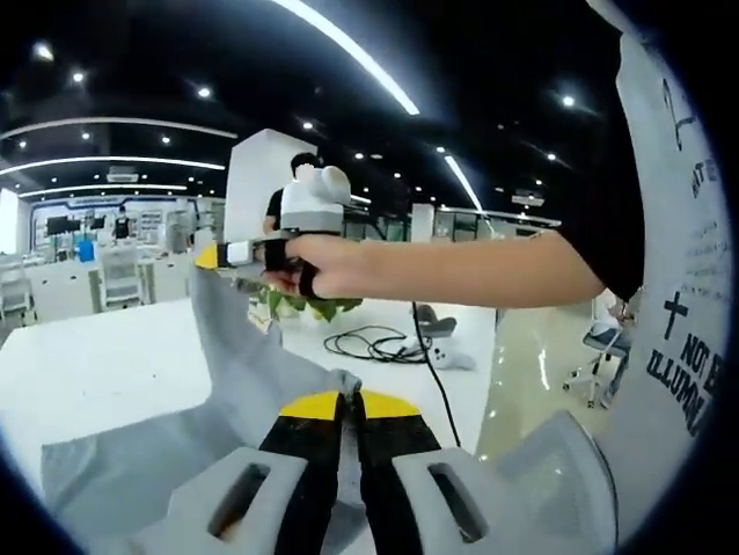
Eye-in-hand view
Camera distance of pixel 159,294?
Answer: 1921mm, roughly.
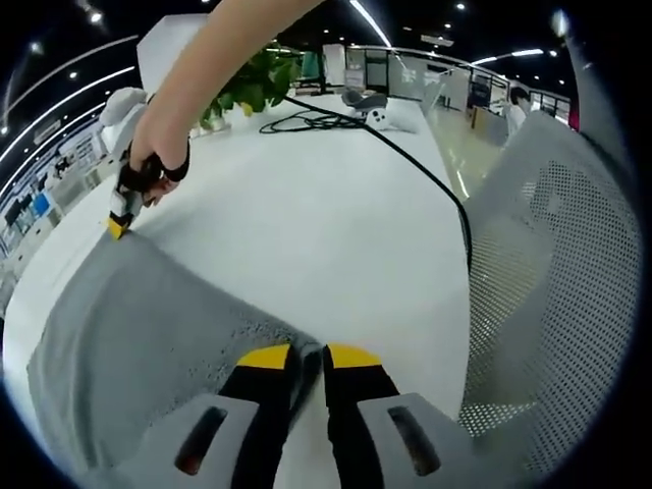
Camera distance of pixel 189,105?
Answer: 110mm, roughly.
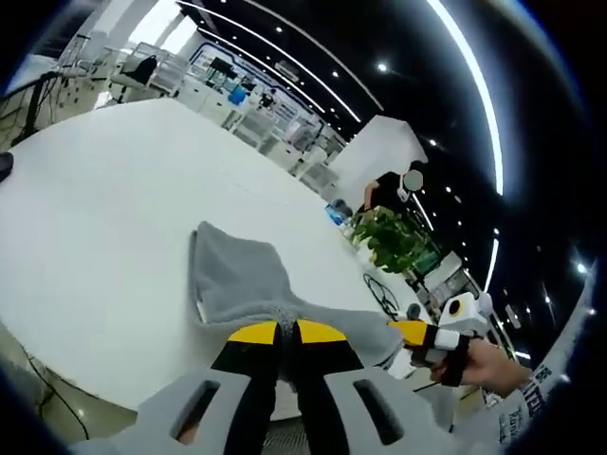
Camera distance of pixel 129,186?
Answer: 253mm, roughly.
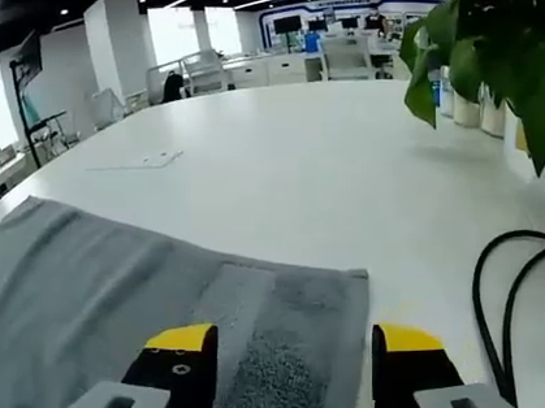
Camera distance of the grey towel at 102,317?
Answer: 160mm, roughly.
